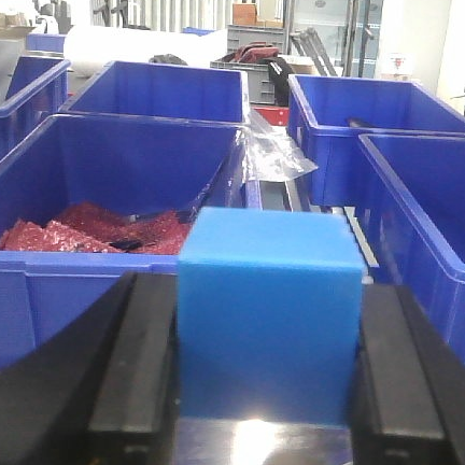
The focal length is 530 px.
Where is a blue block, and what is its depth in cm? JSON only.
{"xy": [269, 281], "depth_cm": 9.2}
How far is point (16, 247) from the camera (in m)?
0.637
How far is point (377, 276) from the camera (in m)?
0.845
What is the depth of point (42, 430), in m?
0.063
